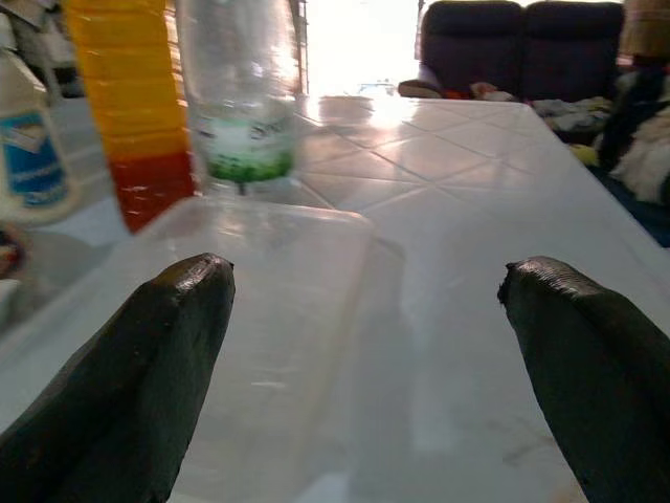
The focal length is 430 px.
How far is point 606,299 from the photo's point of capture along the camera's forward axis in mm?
73

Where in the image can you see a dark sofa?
(523, 41)

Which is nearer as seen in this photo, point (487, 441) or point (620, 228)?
point (487, 441)

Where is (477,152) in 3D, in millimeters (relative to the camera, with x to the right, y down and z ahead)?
(162, -107, 482)

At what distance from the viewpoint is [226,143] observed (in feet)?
0.844

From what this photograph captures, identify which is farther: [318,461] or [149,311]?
[318,461]

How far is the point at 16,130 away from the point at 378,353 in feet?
0.950

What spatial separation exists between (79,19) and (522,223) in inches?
12.72

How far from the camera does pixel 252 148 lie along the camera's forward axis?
25.7 centimetres

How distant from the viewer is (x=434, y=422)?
0.172 m

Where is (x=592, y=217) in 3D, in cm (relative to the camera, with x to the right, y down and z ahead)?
(20.5, -2.3, 33.7)

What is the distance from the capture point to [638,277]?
0.262m

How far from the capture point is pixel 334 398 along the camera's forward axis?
18.2 cm

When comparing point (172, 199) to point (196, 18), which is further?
point (172, 199)

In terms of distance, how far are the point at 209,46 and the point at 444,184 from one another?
24.3cm

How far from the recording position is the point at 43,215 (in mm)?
321

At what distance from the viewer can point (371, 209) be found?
34.8cm

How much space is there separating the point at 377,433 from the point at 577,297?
11.6cm
